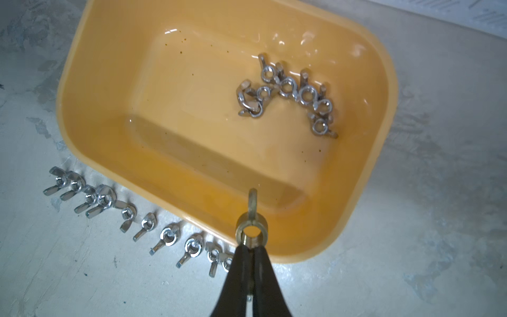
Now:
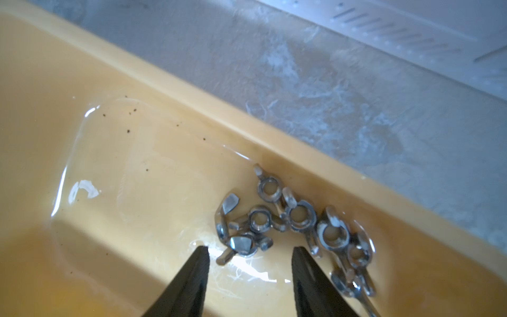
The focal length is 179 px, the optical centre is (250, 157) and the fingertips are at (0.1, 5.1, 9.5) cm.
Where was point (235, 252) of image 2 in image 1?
[249, 111]
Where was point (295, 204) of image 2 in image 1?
[284, 79]
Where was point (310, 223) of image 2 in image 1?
[293, 90]
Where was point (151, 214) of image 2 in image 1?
[195, 102]
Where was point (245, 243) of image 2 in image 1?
[255, 104]
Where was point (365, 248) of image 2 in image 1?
[326, 101]
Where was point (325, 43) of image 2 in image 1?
out of view
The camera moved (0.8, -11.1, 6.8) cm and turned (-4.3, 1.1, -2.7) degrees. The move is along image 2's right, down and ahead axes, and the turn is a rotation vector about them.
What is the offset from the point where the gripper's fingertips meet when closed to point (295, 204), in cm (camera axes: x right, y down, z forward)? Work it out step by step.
In image 1: (284, 79)
Lens distortion: small, but non-square pixels can throw off triangulation
Estimated depth ≈ 10.7 cm
Right of the camera ≈ 2.7 cm
Down from the camera ≈ 2.6 cm
Offset = (right, down, depth) - fingertips = (2.7, 2.6, 10.7) - (0.1, 5.1, 9.5) = (2.6, -2.5, 1.2) cm
If I closed now, would that point be between the fingertips? no
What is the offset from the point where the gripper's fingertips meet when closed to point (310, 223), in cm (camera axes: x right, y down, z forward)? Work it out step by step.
In image 1: (293, 90)
Lens distortion: small
Corrected for the turn = (293, 90) rotated by (4.3, -1.1, 2.7) degrees = (294, 77)
Parallax in y = 77 - 223 = -146 px
Pixels from centre = 77 - 157 = -80 px
Depth = (focal length * move down - pixels from centre * move ahead) / parallax = (179 * (-11.1) - (-80) * 6.8) / (-146) = (-1986.9 - (-544)) / (-146) = -1442.9 / (-146) = 9.9 cm
Right of the camera ≈ 3.4 cm
Down from the camera ≈ 3.4 cm
Offset = (right, down, depth) - fingertips = (3.4, 3.4, 9.9) - (0.1, 5.1, 9.5) = (3.3, -1.7, 0.4) cm
If I closed now, would that point be between the fingertips? maybe
